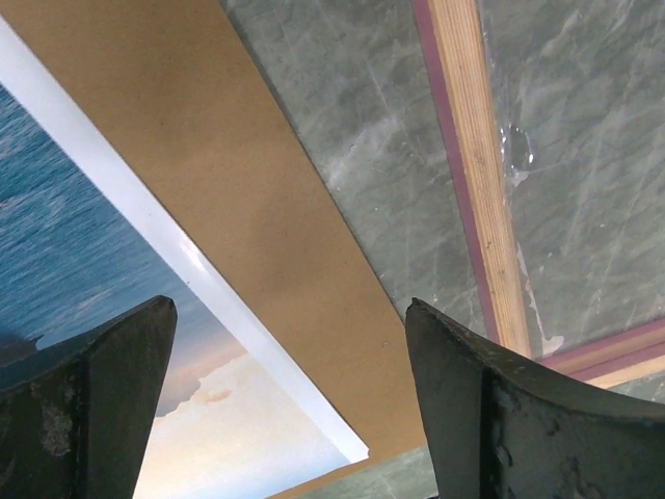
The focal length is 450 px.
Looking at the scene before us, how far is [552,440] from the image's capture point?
0.062 m

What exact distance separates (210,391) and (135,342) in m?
0.157

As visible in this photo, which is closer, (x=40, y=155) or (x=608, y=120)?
(x=40, y=155)

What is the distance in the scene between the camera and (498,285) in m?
0.222

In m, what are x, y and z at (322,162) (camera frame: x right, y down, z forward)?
(-0.004, -0.037, 0.194)

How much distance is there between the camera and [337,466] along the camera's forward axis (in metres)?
0.317

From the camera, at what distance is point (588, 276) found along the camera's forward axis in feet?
0.841

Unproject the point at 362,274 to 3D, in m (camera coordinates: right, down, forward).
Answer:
(0.015, 0.013, 0.227)

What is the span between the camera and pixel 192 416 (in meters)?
0.266

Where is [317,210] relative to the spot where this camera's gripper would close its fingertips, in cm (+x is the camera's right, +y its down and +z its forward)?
(0.8, -3.6, 5.4)

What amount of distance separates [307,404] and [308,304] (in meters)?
0.080

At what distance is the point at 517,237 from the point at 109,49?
7.94 inches

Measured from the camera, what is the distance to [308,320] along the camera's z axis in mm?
238

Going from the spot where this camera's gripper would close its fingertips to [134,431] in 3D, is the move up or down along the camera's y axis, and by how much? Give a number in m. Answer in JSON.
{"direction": "down", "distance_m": 0.029}

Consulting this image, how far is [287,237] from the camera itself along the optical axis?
0.208 meters

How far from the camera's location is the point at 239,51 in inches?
6.37

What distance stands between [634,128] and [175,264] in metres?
0.219

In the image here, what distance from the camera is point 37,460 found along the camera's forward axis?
0.232 feet

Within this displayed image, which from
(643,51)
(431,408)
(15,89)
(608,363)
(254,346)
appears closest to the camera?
(431,408)

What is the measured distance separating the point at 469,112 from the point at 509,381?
0.122 m

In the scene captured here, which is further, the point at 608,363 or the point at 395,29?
the point at 608,363

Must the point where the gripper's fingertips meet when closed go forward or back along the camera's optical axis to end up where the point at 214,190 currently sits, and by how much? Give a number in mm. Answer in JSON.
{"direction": "forward", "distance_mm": 41}

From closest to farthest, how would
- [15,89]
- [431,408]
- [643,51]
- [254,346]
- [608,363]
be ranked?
[431,408], [15,89], [643,51], [254,346], [608,363]

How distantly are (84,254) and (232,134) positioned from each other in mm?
88

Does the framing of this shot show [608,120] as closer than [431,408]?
No

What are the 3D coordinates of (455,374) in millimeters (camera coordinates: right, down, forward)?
(27, 28, 101)

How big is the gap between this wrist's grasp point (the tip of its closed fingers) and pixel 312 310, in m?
0.087
